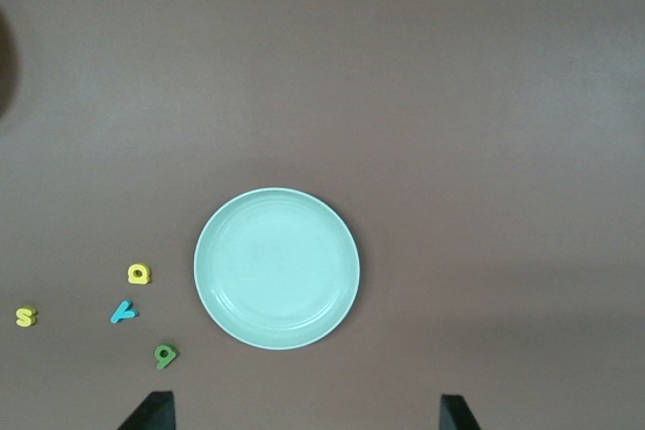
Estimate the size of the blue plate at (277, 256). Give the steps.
Physical size ≈ 19.7 cm
Edge pixels: (194, 269), (359, 269)
Size in the image = 359 − 194 = 165 px
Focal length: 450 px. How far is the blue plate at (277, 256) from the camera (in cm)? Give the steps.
Distance = focal length × physical size / size in the image = 450 × 19.7 / 165 = 53.7 cm
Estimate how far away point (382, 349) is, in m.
0.575
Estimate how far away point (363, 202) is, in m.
0.546
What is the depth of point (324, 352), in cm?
57.8
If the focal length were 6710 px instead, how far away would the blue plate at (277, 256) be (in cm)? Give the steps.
Distance = focal length × physical size / size in the image = 6710 × 19.7 / 165 = 801.1 cm
